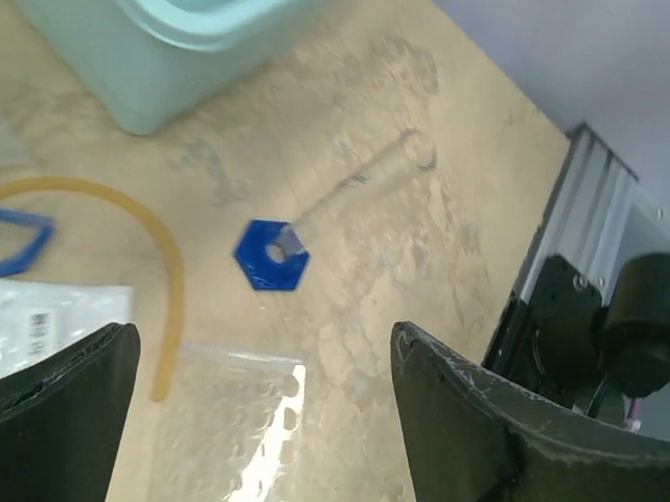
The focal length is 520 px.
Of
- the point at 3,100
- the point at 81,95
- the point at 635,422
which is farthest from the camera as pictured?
the point at 635,422

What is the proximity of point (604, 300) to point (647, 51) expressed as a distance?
0.818 ft

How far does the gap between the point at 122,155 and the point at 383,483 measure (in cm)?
28.7

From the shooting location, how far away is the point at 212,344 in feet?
1.075

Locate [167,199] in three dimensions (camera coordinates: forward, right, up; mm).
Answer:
(343, -114, 35)

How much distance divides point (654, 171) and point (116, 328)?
0.652 meters

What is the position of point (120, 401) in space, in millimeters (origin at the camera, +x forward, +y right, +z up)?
(128, -55, -39)

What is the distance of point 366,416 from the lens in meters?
0.370

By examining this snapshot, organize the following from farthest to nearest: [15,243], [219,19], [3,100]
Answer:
[3,100] > [15,243] > [219,19]

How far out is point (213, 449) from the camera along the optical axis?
30.8cm

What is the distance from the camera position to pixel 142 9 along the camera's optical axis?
21.2cm

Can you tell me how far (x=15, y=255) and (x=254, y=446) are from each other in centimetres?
18.5

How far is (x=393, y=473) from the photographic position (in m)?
0.367

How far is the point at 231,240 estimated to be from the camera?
0.358 m

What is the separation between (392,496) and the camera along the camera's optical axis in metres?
0.361

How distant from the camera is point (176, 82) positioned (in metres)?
0.280

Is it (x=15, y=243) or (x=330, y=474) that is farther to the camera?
(x=330, y=474)

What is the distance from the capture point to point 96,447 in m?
0.111

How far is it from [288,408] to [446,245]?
0.207 metres

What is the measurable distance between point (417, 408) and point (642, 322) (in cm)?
29.4

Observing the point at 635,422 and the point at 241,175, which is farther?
the point at 635,422

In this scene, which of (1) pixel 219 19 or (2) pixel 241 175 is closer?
(1) pixel 219 19

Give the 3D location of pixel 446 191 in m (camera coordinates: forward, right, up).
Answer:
(0.483, 0.101, 0.054)
